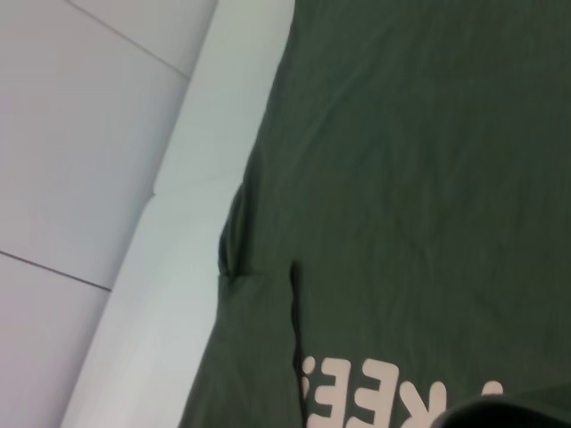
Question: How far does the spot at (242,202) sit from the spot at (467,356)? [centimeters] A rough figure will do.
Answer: 33 cm

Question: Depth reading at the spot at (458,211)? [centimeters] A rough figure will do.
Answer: 37 cm

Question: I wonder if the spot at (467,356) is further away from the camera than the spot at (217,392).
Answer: no

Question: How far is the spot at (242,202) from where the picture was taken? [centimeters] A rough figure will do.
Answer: 59 cm

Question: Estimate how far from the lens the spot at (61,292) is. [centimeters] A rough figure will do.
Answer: 80 cm

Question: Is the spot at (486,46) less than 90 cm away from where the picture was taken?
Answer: yes

